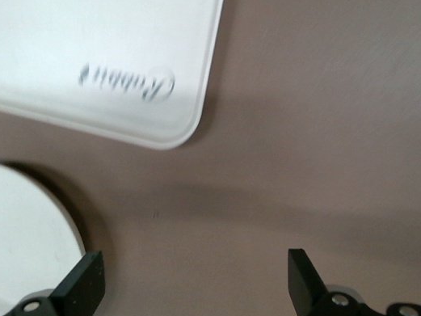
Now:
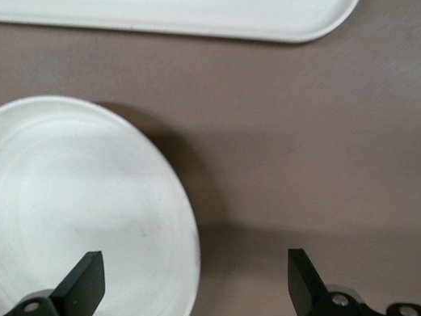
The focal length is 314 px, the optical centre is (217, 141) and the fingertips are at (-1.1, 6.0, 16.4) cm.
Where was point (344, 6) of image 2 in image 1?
[191, 126]
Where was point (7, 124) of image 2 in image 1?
out of view
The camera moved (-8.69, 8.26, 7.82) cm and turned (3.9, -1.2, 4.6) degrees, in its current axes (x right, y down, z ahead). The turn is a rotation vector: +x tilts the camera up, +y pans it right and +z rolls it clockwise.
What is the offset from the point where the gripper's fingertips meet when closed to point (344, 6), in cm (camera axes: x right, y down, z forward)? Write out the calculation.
In image 1: (191, 126)
Lens distortion: small
Corrected for the turn = (191, 126) rotated by (-3.9, 1.2, -4.6) degrees = (197, 149)
Disparity in x = 197 - 344 = -147 px
Pixels from centre = 197 - 217 = -20 px
Depth = (focal length · move right - pixels from centre · move ahead) / disparity = (314 · (-8.69) - (-20) · 7.82) / (-147) = (-2728.66 - (-156.4)) / (-147) = -2572.26 / (-147) = 17.5 cm
Right of the camera = (x - centre x) · depth / focal length = (344 - 217) · 17.5 / 314 = 7.1 cm
Down from the camera = (y - centre y) · depth / focal length = (6 - 141) · 17.5 / 314 = -7.5 cm
Offset = (right, down, depth) - fingertips = (7.1, -7.5, 17.5) - (-1.1, 6.0, 16.4) = (8.2, -13.5, 1.1) cm
If I closed now, would that point be between the fingertips? no
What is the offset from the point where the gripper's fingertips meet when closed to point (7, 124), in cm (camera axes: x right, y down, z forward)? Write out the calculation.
In image 1: out of view, so can't triangulate
Estimated depth ≈ 21.5 cm
Right of the camera = (x - centre x) · depth / focal length = (7 - 217) · 21.5 / 314 = -14.4 cm
Down from the camera = (y - centre y) · depth / focal length = (124 - 141) · 21.5 / 314 = -1.2 cm
Offset = (right, down, depth) - fingertips = (-14.4, -1.2, 21.5) - (-1.1, 6.0, 16.4) = (-13.3, -7.2, 5.1) cm
If I closed now, would that point be between the fingertips? no
